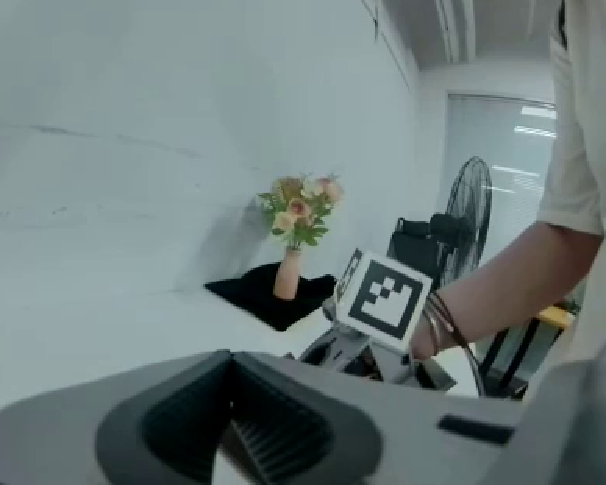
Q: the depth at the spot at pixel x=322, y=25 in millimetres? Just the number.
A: 696
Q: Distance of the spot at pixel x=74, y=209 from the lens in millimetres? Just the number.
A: 265
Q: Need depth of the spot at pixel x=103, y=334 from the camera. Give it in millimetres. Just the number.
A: 259
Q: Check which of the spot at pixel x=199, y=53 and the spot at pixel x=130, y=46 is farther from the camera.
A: spot at pixel x=199, y=53
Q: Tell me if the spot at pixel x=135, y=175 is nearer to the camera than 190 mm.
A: no
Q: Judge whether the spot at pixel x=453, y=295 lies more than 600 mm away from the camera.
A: no
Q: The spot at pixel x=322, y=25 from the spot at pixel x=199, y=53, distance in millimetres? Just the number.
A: 590
